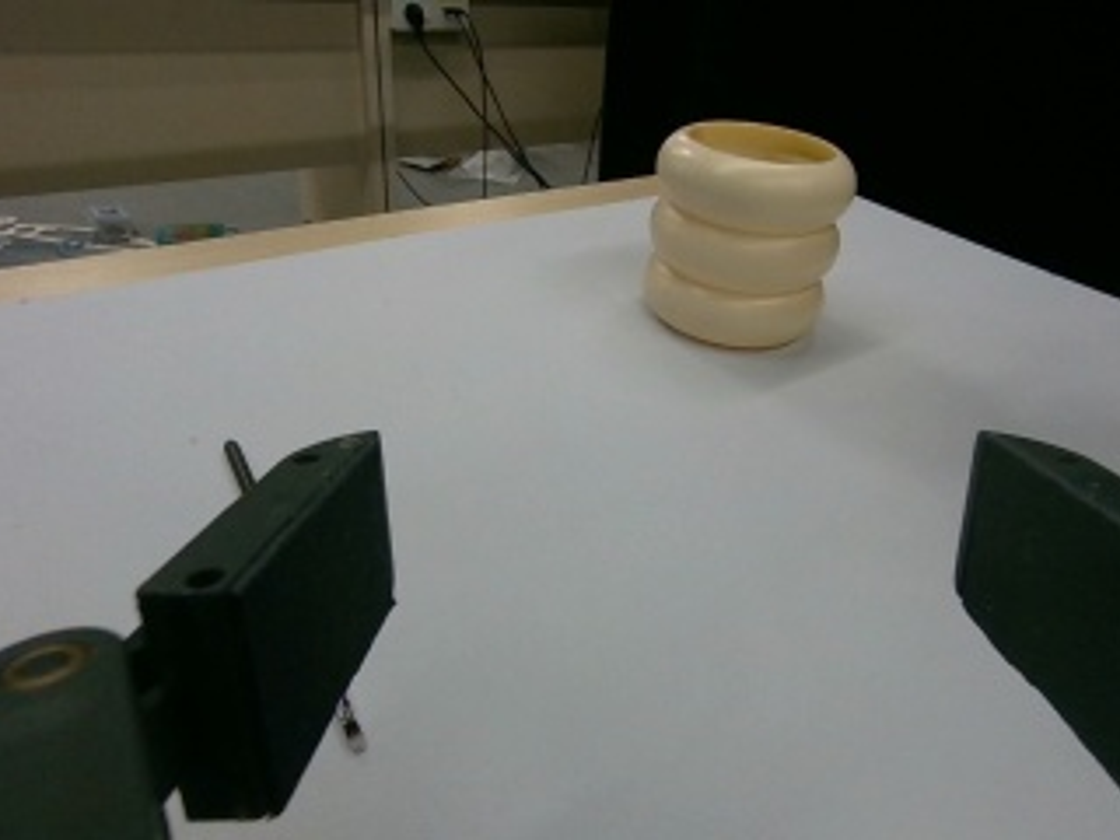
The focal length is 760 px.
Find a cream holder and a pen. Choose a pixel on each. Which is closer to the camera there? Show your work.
Cream holder: at (757, 183), depth: about 35.7 cm
Pen: at (232, 446), depth: about 31.6 cm
Comparison: 31.6 < 35.7
Answer: pen
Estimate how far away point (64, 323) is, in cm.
40.5
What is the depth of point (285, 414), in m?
0.34
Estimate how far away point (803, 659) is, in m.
0.24
